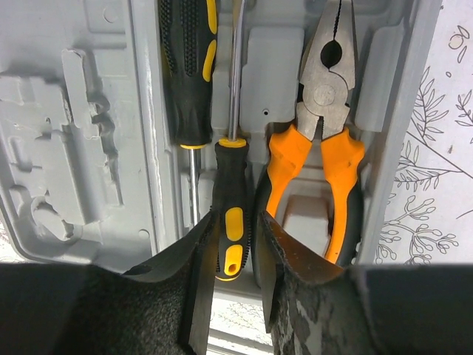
Relative to the pliers located at (329, 58), is a rightward gripper move in the camera view a move toward or away from it?
Toward

Is the pliers located at (329, 58) closest to the right or left edge of the photo?
Right

